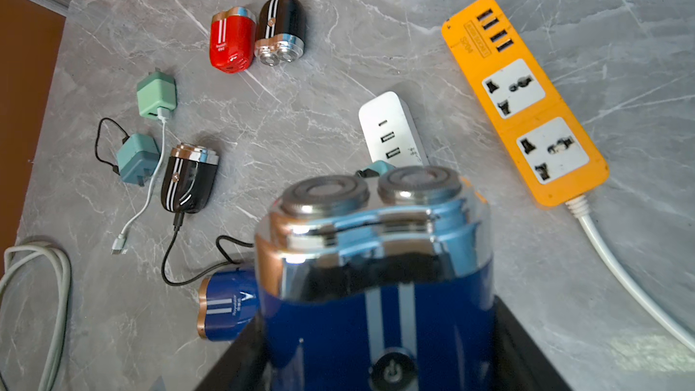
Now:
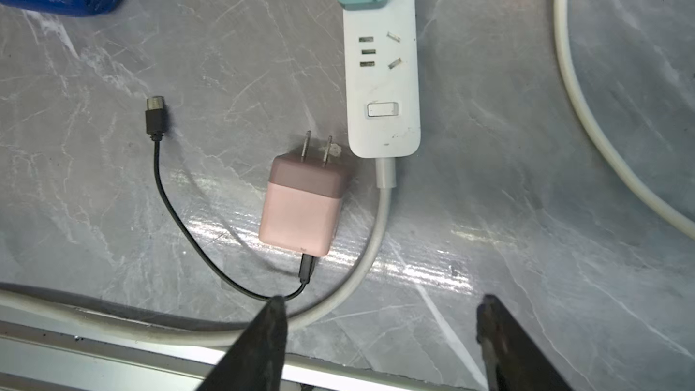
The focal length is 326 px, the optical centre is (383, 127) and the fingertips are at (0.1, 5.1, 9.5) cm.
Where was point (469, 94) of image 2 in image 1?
[541, 323]
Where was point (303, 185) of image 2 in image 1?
out of view
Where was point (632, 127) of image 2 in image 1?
out of view
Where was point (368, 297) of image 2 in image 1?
out of view
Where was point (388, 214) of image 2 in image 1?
out of view
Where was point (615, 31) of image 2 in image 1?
[655, 223]
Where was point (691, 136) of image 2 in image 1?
out of view
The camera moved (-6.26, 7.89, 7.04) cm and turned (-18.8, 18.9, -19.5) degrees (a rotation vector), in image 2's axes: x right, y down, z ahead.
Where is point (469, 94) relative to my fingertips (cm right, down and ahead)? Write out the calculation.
Match in image 1: (541, 323)
Lens distortion: small, but non-square pixels can throw off triangulation
Depth ≈ 20.4 cm
Right of the camera ≈ 5.4 cm
Down from the camera ≈ -1.9 cm
From the fingertips = (right, down, depth) − fingertips = (5.4, -1.9, 20.4) − (0.1, 5.1, 9.5) = (5.3, -7.0, 10.9) cm
Between the fingers? no
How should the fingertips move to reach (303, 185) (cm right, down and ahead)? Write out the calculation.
Match in image 1: out of view, so can't triangulate
Depth ≈ 17.8 cm
Right of the camera ≈ -4.3 cm
Down from the camera ≈ 2.9 cm
From the fingertips = (right, down, depth) − fingertips = (-4.3, 2.9, 17.8) − (0.1, 5.1, 9.5) = (-4.4, -2.2, 8.3) cm
Between the fingers? no
